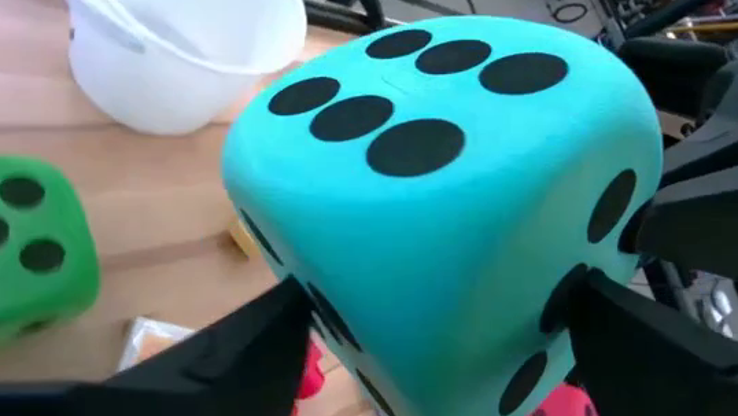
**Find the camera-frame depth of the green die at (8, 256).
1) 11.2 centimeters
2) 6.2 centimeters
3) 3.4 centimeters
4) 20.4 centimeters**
4) 20.4 centimeters

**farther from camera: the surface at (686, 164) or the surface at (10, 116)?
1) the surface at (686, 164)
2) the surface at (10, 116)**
2) the surface at (10, 116)

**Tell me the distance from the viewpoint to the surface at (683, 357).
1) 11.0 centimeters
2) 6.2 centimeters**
2) 6.2 centimeters

